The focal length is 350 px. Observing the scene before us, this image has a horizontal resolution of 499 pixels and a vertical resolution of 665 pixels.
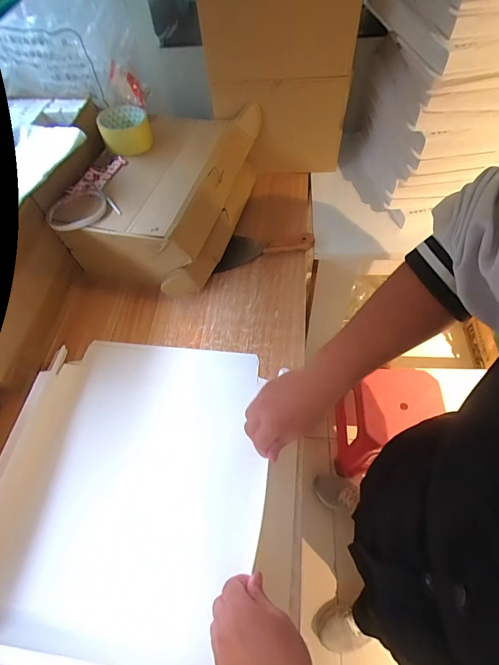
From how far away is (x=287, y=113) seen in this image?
2.091ft

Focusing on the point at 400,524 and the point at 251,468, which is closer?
the point at 400,524

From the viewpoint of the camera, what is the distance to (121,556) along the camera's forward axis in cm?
43.1

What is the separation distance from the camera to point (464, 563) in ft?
1.04

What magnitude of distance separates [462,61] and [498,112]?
4.58 inches

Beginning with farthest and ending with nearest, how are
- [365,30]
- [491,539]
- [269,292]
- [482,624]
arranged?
[365,30]
[269,292]
[491,539]
[482,624]

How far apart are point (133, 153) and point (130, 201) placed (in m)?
0.12

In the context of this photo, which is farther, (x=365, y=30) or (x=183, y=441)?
(x=365, y=30)

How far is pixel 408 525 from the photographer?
35.1cm

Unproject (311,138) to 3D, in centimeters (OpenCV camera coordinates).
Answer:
(12.2, -38.1, 68.7)

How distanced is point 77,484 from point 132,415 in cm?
11.3

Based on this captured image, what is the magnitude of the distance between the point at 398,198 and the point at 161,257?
431 mm

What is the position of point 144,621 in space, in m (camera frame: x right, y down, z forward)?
(-0.111, 0.307, 0.370)

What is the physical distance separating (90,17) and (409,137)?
1.636 feet

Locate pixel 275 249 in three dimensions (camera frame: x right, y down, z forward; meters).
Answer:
(0.046, -0.147, 0.617)

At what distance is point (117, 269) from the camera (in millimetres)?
587

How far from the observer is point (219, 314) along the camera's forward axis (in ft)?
1.86

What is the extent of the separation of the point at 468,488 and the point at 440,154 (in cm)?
48.3

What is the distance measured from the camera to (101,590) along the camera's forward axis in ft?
1.32

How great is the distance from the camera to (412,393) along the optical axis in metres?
1.03

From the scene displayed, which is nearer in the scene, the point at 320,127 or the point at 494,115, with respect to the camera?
the point at 494,115

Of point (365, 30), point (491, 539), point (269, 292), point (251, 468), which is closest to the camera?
point (491, 539)

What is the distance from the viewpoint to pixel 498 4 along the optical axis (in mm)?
417
